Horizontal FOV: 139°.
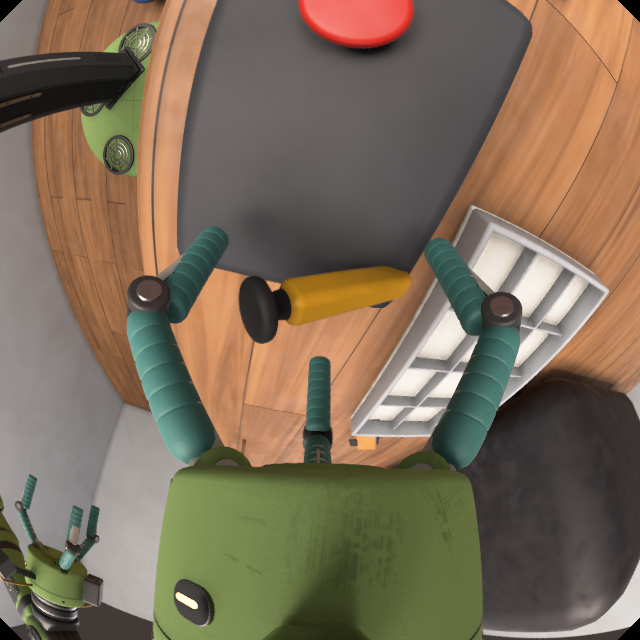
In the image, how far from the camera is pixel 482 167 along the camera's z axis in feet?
0.562

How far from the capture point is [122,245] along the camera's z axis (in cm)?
102.6

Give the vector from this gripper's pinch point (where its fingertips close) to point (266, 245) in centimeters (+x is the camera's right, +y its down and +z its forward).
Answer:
(-3.2, -2.7, 1.1)

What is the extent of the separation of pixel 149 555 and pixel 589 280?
10.803 feet

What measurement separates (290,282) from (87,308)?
6.662 feet

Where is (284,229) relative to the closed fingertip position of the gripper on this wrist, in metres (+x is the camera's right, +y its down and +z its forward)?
(-0.021, -0.034, 0.004)

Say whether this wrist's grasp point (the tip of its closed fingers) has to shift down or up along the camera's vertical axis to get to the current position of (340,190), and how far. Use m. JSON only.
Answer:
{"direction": "up", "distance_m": 0.049}

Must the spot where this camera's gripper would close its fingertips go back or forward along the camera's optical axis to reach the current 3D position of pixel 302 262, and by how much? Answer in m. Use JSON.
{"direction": "forward", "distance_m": 0.019}

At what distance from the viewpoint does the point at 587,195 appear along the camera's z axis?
15.9 cm

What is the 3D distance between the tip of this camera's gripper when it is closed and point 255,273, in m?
0.051

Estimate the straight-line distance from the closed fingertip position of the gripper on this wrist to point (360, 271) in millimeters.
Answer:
22

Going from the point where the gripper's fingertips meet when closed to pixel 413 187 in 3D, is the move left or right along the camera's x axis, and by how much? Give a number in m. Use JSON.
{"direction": "right", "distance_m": 0.044}

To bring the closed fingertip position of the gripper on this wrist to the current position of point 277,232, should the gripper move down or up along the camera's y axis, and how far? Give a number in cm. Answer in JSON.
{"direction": "up", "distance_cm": 3.2}

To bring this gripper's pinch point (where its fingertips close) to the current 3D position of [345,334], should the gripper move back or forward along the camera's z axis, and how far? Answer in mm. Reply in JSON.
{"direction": "forward", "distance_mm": 195}

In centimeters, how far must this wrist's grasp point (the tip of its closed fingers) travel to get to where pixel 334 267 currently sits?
2.7

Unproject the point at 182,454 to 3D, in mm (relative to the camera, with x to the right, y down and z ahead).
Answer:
(-32, 31, 50)

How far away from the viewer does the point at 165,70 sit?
0.376 ft

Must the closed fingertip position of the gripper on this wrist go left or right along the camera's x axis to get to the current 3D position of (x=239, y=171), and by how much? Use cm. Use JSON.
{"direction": "left", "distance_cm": 4.1}

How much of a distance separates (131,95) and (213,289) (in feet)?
2.445

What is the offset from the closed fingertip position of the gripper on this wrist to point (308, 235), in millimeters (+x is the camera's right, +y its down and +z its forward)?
(-8, -31, 7)
